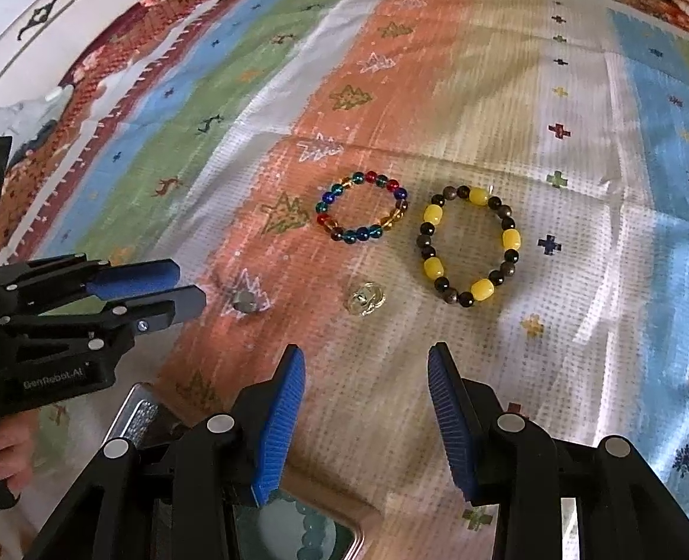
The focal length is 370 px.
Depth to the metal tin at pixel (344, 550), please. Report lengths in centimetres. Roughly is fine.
12 cm

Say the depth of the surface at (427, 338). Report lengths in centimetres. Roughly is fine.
22 cm

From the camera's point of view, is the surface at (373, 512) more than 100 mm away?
Yes

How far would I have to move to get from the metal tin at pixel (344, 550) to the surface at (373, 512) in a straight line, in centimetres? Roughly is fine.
6 cm

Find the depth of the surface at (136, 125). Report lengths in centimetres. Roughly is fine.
39 cm

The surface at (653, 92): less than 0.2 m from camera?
No

